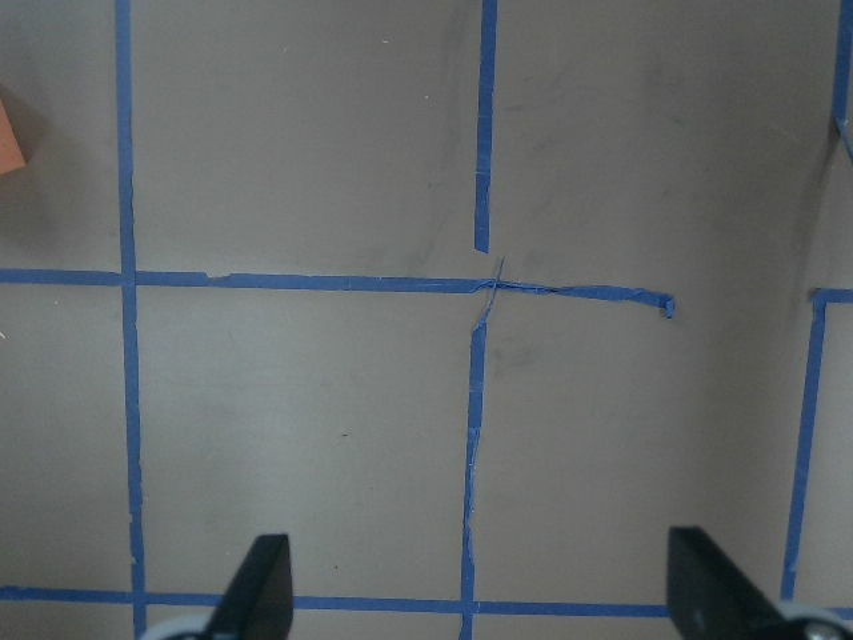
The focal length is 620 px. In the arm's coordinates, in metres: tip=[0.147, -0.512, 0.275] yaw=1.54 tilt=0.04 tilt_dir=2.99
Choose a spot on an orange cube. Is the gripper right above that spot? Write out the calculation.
Orange cube: at (9, 152)
Going straight down, the gripper lands at: (448, 379)
Gap right in the picture ≈ -0.291 m
Gap up in the picture ≈ 0.162 m
Picture right, in the arm's axes = (cos(yaw), sin(yaw)) = (cos(1.54), sin(1.54)) = (0.031, 1.000)
Picture up, in the arm's axes = (-sin(yaw), cos(yaw)) = (-1.000, 0.031)
Move = gap right · picture right + gap up · picture up = -0.291 · (0.031, 1.000) + 0.162 · (-1.000, 0.031) = (-0.171, -0.286) m
Goal = tip + move = (0.147, -0.512) + (-0.171, -0.286) = (-0.024, -0.798) m
Length of the move = √((-0.171)² + (-0.286)²) = 0.333 m
Lined up (within 0.02 m)? 0.333 ≥ 0.02, so no
